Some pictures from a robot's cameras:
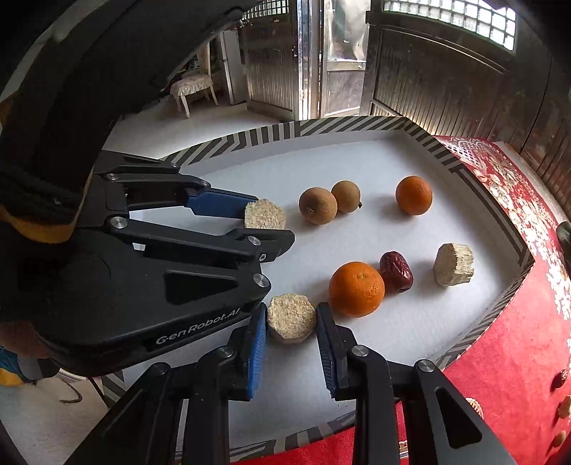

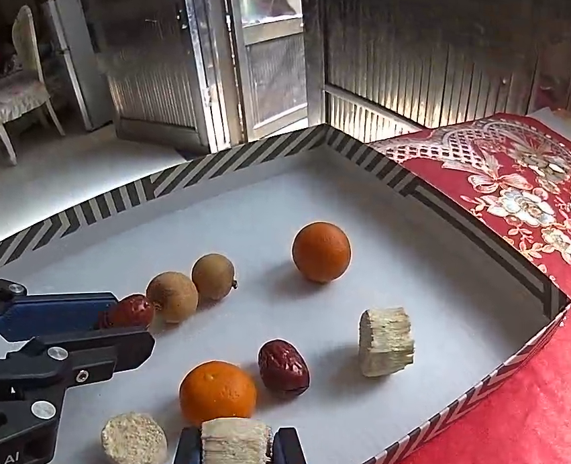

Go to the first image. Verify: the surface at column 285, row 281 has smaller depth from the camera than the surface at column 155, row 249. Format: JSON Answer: {"result": false}
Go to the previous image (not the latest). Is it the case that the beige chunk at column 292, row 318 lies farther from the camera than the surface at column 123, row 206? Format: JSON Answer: {"result": true}
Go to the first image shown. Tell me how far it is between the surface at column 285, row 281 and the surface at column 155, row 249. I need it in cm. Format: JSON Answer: {"result_cm": 8.6}
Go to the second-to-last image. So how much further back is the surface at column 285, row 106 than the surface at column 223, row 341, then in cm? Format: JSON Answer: {"result_cm": 156.1}
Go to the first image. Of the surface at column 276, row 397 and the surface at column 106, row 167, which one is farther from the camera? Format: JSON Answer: {"result": "surface at column 276, row 397"}
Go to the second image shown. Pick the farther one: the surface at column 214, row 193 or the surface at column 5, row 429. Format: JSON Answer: {"result": "surface at column 214, row 193"}
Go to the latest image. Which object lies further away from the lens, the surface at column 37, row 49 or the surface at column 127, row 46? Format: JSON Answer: {"result": "surface at column 37, row 49"}
